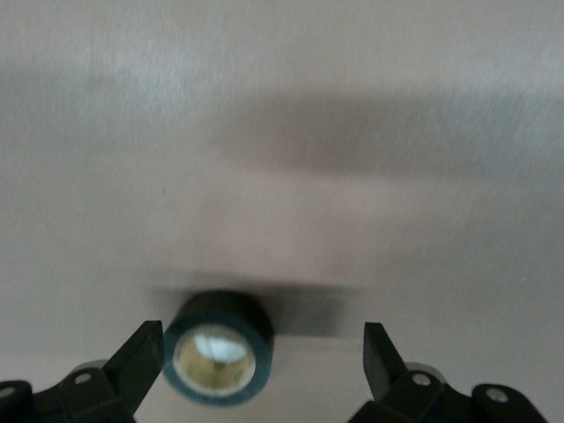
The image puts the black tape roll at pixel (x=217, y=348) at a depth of 15 cm.
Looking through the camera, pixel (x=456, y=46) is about 12 cm away.
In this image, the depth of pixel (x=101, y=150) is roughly 14 cm.
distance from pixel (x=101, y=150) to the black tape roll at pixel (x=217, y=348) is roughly 10 cm
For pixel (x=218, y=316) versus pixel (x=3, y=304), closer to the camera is pixel (x=218, y=316).
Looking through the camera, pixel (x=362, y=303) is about 16 cm away.
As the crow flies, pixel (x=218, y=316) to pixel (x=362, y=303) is 7 cm.
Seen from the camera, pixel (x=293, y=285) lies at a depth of 16 cm.
